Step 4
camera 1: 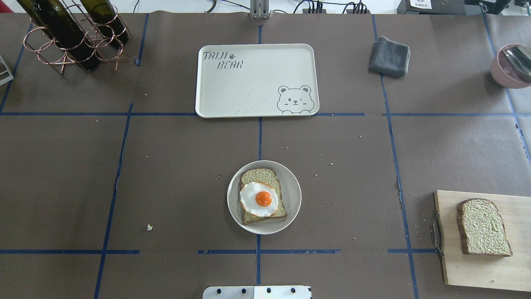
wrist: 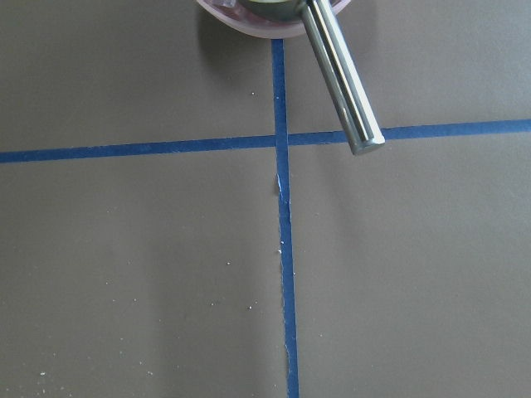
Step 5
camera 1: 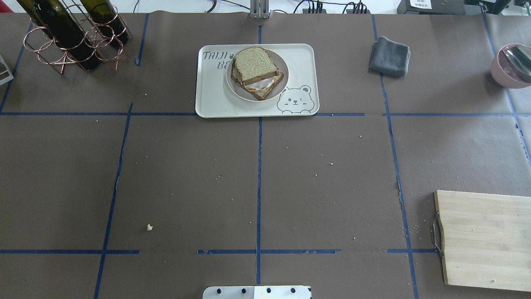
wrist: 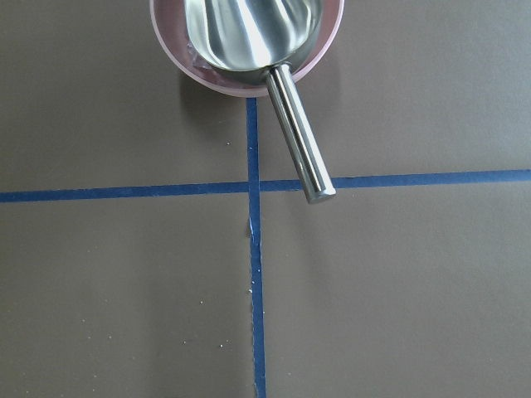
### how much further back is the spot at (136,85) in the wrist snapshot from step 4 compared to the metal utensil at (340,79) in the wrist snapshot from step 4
4.8 inches

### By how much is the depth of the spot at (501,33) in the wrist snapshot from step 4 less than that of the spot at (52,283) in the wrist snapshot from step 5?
2.1 inches

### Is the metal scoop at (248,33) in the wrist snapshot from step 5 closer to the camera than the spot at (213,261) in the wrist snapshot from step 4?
yes

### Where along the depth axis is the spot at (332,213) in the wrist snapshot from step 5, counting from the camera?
13.8 inches

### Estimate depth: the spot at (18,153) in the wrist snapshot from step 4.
13.7 inches

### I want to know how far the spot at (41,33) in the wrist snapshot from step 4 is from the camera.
13.5 inches

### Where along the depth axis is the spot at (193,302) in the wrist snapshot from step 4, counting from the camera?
13.4 inches

